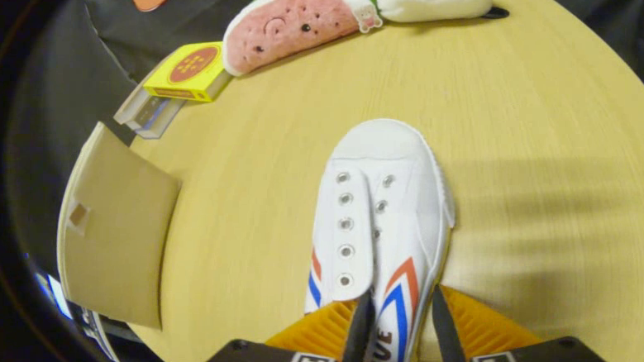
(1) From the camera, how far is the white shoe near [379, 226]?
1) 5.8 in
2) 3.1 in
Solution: 1) 5.8 in
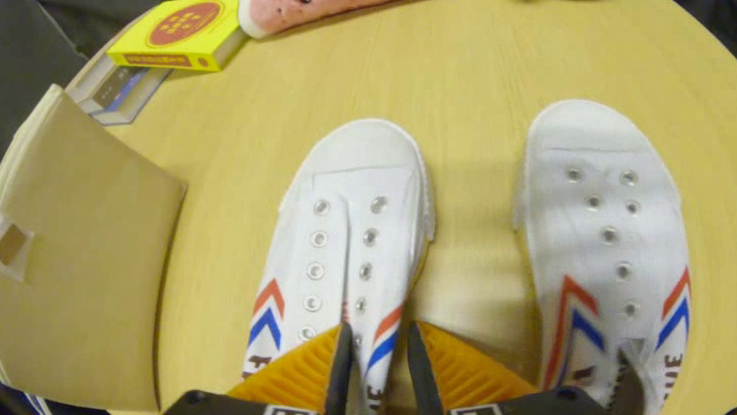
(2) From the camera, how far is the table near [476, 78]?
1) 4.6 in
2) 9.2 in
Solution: 2) 9.2 in
